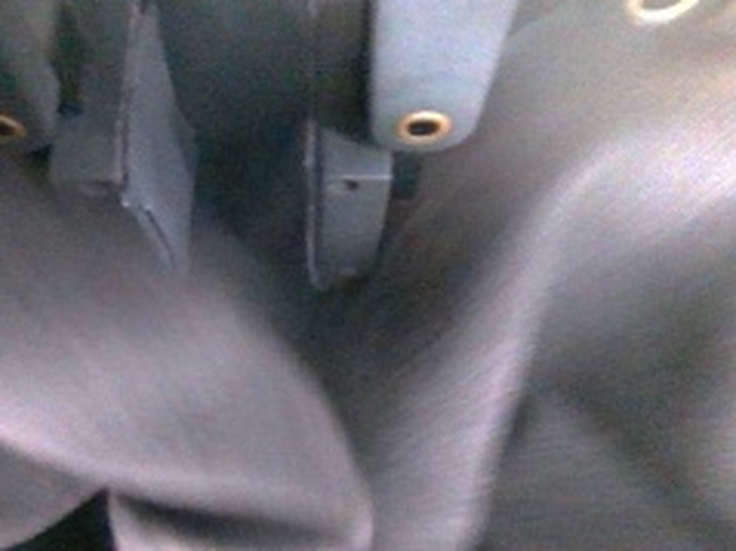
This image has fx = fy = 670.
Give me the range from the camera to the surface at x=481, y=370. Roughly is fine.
roughly 9 cm
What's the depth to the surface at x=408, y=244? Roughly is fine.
roughly 10 cm
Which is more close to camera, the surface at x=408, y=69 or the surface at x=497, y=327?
the surface at x=408, y=69
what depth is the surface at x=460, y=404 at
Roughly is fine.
roughly 9 cm
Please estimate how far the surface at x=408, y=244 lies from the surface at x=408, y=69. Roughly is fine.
roughly 4 cm
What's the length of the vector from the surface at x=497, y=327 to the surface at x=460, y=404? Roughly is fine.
roughly 1 cm
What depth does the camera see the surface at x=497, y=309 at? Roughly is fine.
roughly 9 cm
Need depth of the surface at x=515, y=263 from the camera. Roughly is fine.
roughly 9 cm
